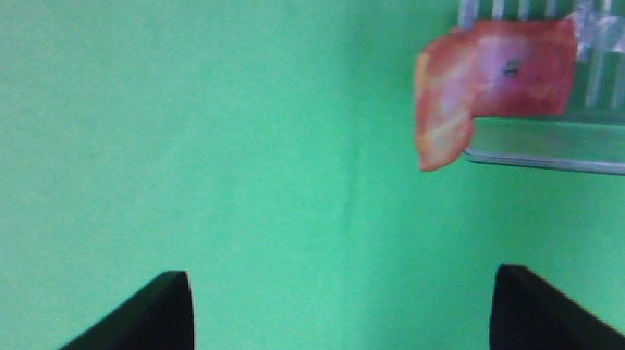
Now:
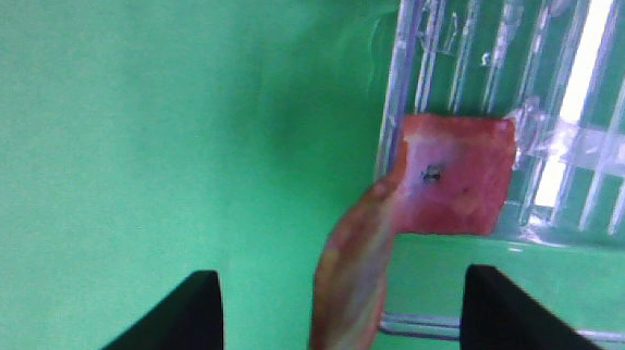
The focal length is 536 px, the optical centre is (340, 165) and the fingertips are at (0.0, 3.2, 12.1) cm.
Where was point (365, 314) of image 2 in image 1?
[452, 119]
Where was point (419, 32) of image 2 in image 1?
out of view
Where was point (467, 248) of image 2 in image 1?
[543, 127]
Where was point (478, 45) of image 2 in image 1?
out of view
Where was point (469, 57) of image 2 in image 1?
out of view
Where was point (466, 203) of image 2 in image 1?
[540, 89]
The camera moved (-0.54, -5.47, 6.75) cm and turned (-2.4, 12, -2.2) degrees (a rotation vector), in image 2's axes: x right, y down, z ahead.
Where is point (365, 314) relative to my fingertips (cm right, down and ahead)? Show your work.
In image 1: (452, 119)
Lens distortion: small
Corrected for the turn = (452, 119) rotated by (2.4, -12, 2.2) degrees = (340, 100)
Shift in y = 100 - 314 = -214 px
Pixels from centre = 100 - 165 = -65 px
Depth = (focal length * move down - pixels from centre * move ahead) / shift = (536 * (-5.47) - (-65) * 6.75) / (-214) = (-2931.92 - (-438.75)) / (-214) = -2493.17 / (-214) = 11.7 cm
Right of the camera = (x - centre x) * depth / focal length = (365 - 340) * 11.7 / 536 = 0.5 cm
Down from the camera = (y - centre y) * depth / focal length = (314 - 165) * 11.7 / 536 = 3.3 cm
From the fingertips = (right, down, depth) - fingertips = (0.5, 3.3, 11.7) - (0.0, 3.2, 12.1) = (0.5, 0.1, -0.4) cm
Is that point where the fingertips would close? yes
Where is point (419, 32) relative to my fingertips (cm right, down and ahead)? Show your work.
In image 1: out of view, so can't triangulate
Estimated depth ≈ 17.0 cm
Right of the camera = (x - centre x) * depth / focal length = (419 - 340) * 17.0 / 536 = 2.5 cm
Down from the camera = (y - centre y) * depth / focal length = (32 - 165) * 17.0 / 536 = -4.2 cm
From the fingertips = (right, down, depth) - fingertips = (2.5, -4.2, 17.0) - (0.0, 3.2, 12.1) = (2.5, -7.4, 4.9) cm
Is that point where the fingertips would close? no
